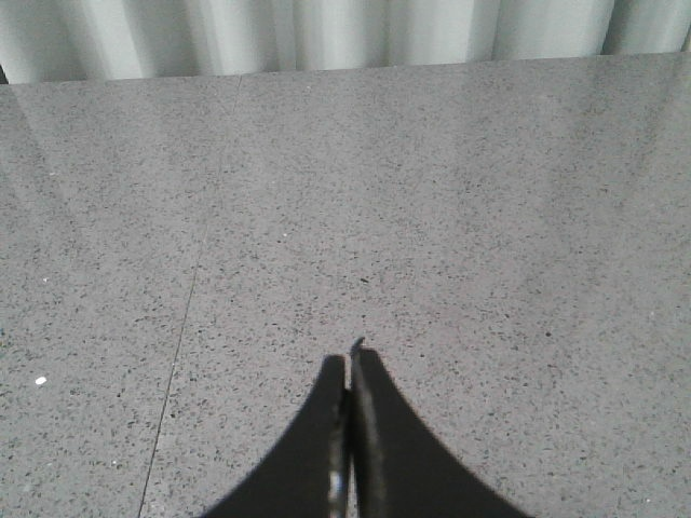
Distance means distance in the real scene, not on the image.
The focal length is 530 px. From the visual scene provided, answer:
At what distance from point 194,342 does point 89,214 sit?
177mm

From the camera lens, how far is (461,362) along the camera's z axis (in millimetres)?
328

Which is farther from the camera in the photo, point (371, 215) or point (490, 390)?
point (371, 215)

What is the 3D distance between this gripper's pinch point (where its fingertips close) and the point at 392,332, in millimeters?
232

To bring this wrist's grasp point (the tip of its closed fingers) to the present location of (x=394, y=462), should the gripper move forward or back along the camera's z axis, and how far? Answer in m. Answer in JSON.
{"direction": "back", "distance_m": 0.044}

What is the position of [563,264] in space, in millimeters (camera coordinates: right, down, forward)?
(161, 13, 388)

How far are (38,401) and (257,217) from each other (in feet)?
0.655

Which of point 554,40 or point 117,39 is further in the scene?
point 554,40

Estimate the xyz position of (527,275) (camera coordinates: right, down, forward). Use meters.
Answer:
(0.132, 0.021, 0.381)

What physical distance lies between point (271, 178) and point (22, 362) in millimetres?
238

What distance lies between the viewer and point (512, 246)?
0.403m

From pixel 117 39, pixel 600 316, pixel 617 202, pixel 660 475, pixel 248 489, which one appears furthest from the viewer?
pixel 117 39

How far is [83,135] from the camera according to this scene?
0.540 m

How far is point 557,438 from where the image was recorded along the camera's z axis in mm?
290

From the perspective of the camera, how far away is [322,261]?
1.298ft

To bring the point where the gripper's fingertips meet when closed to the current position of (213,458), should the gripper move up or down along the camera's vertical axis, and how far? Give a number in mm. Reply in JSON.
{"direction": "down", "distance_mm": 81}

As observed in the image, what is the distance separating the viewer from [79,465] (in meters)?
0.285

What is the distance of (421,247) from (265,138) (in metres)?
0.213

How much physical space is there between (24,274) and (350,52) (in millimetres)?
424

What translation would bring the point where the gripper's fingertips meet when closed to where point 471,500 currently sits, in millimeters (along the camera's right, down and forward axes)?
(12, -2, -53)

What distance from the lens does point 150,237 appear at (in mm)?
420

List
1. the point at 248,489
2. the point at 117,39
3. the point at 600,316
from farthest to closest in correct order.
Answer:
the point at 117,39 → the point at 600,316 → the point at 248,489

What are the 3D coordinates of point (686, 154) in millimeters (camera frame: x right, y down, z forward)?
(314, -84, 489)

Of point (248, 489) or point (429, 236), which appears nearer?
point (248, 489)

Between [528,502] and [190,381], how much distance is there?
0.198 m

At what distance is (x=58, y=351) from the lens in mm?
341

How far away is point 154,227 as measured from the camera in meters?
0.430
